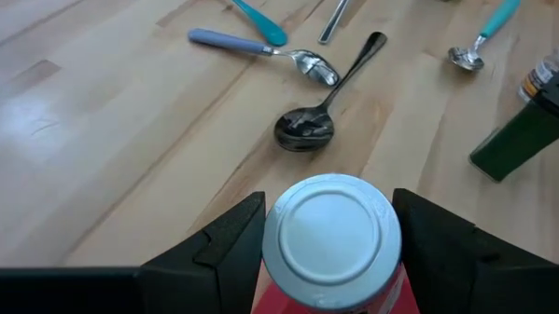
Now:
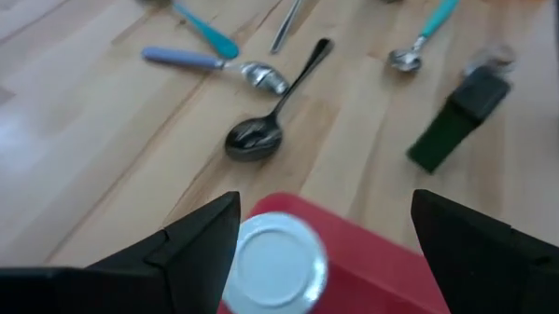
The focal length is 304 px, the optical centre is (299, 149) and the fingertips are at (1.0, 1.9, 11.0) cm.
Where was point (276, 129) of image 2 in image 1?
[329, 120]
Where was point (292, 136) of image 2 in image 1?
[343, 130]
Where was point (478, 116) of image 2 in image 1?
out of view
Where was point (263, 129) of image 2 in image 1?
[319, 119]
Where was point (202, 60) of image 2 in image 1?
[250, 45]
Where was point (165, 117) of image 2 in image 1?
[209, 101]
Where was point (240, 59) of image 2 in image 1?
[288, 47]
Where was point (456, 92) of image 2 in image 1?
[544, 90]
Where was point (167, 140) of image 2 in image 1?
[211, 124]
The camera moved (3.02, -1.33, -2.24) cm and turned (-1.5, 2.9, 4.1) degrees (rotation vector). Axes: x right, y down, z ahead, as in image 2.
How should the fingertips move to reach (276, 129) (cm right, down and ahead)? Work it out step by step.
Match in image 1: (329, 120)
Lens distortion: small
Corrected for the turn = (329, 120) rotated by (1.5, -2.9, -4.1) degrees = (311, 111)
Shift in x = 311 - 276 = 35 px
Pixels from centre = 311 - 299 = 12 px
Depth = (focal length * move right - pixels from centre * move ahead) / shift = (304 * 3.02 - 12 * (-2.24)) / 35 = (918.08 - (-26.88)) / 35 = 944.96 / 35 = 27.0 cm
Right of the camera = (x - centre x) * depth / focal length = (276 - 299) * 27.0 / 304 = -2.0 cm
Down from the camera = (y - centre y) * depth / focal length = (129 - 149) * 27.0 / 304 = -1.8 cm
From the fingertips = (right, down, depth) - fingertips = (-2.0, -1.8, 27.0) - (1.0, 1.9, 11.0) = (-3.0, -3.7, 16.0) cm
Is that point where the fingertips would close? no
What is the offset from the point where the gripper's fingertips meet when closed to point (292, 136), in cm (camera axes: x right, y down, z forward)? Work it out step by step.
Match in image 1: (343, 130)
Lens distortion: small
Corrected for the turn = (343, 130) rotated by (1.5, -2.9, -4.1) degrees = (326, 120)
Shift in x = 326 - 292 = 34 px
Pixels from centre = 326 - 299 = 27 px
Depth = (focal length * move right - pixels from centre * move ahead) / shift = (304 * 3.02 - 27 * (-2.24)) / 34 = (918.08 - (-60.48)) / 34 = 978.56 / 34 = 28.8 cm
Right of the camera = (x - centre x) * depth / focal length = (292 - 299) * 28.8 / 304 = -0.7 cm
Down from the camera = (y - centre y) * depth / focal length = (136 - 149) * 28.8 / 304 = -1.2 cm
From the fingertips = (right, down, depth) - fingertips = (-0.7, -1.2, 28.8) - (1.0, 1.9, 11.0) = (-1.7, -3.1, 17.8) cm
Is that point where the fingertips would close? no
